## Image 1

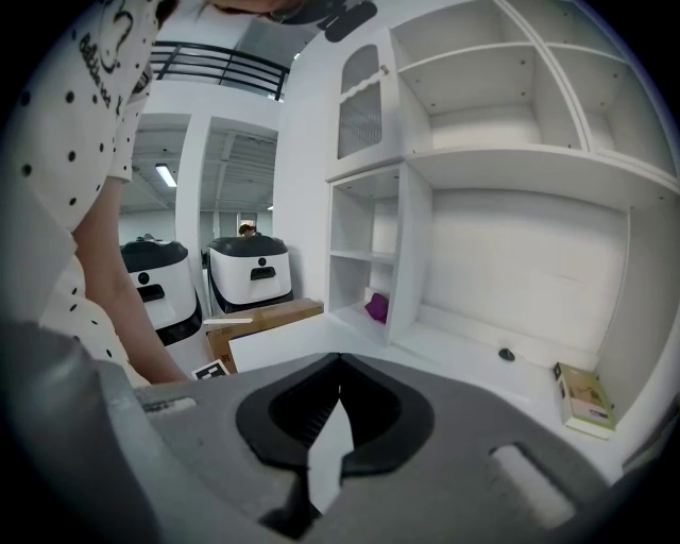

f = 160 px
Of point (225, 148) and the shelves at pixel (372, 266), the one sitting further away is point (225, 148).
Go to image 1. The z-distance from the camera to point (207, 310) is 134.5 centimeters.
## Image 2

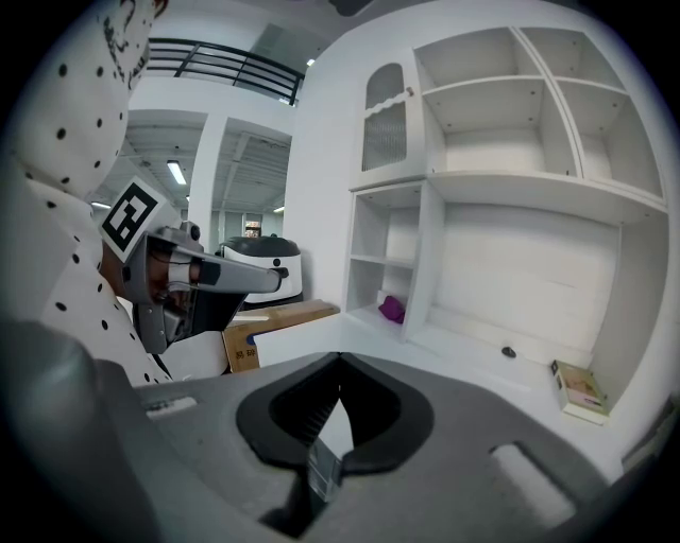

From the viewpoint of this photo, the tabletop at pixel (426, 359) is 38.0 centimeters away.
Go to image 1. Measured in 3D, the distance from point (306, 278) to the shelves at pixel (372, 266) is 60.3 centimeters.
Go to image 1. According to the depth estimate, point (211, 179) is 264.9 centimeters from the camera.
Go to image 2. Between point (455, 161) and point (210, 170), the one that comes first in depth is point (455, 161).
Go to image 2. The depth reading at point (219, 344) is 76.7 centimeters.
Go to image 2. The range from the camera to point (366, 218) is 62.8 centimeters.
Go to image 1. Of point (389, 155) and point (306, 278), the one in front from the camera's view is point (389, 155).
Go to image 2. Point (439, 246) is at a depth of 52.4 centimeters.
